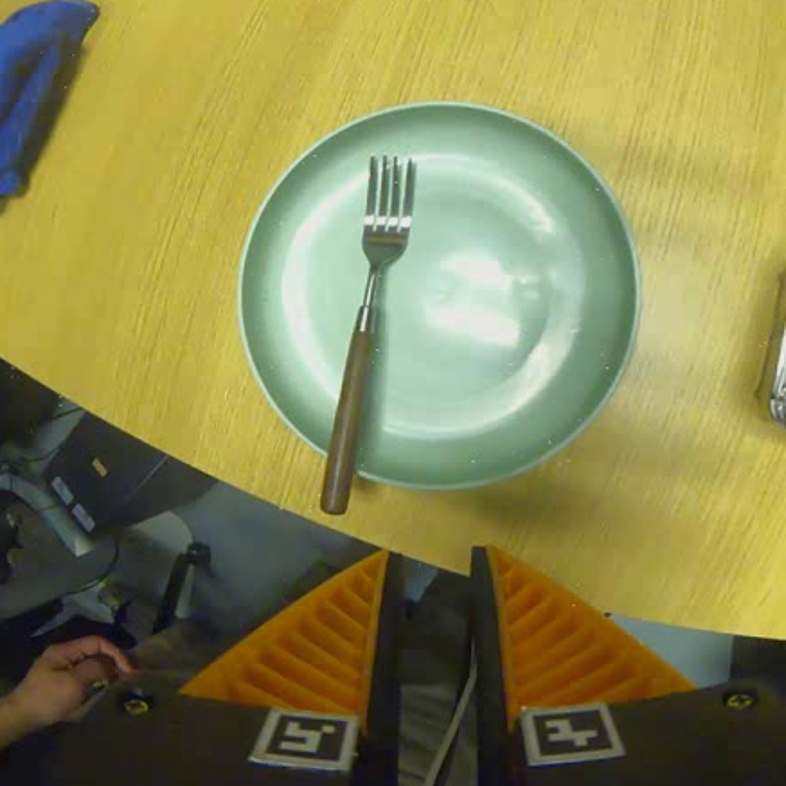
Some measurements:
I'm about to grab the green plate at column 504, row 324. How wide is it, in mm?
approx. 212 millimetres
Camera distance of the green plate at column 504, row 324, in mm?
approx. 311 millimetres
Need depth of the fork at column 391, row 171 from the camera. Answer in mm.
approx. 321 millimetres
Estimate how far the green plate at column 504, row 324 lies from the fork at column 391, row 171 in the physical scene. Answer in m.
approx. 0.117 metres
